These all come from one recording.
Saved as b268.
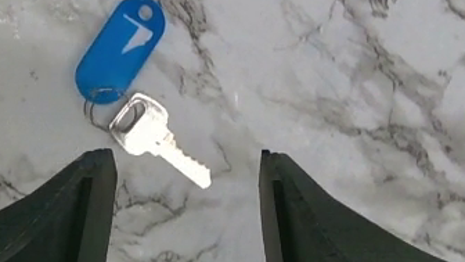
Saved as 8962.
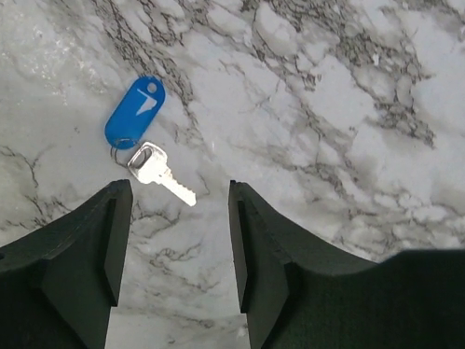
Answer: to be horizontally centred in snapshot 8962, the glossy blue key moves right.
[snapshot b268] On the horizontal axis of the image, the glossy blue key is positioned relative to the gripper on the left.
